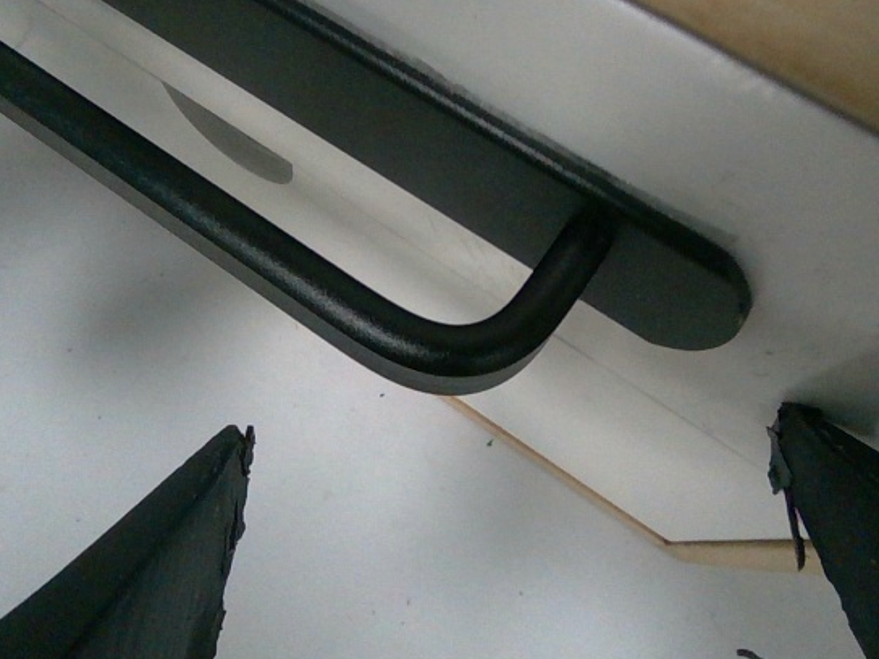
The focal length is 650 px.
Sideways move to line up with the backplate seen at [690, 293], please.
25 mm to the right, roughly.

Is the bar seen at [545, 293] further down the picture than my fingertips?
No.

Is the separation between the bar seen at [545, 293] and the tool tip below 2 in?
Yes

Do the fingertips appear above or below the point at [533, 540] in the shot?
The fingertips appear above the point at [533, 540] in the shot.

